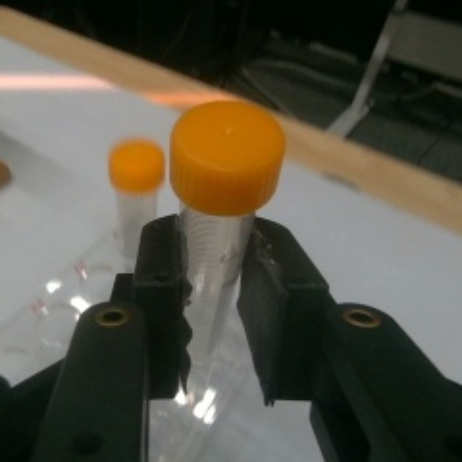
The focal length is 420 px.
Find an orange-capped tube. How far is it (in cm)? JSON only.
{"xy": [135, 154], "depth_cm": 15.1}
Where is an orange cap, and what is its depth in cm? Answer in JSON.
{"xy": [226, 131], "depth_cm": 6.2}
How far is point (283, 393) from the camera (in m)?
0.08
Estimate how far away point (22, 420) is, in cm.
6.2
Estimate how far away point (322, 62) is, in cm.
190.8
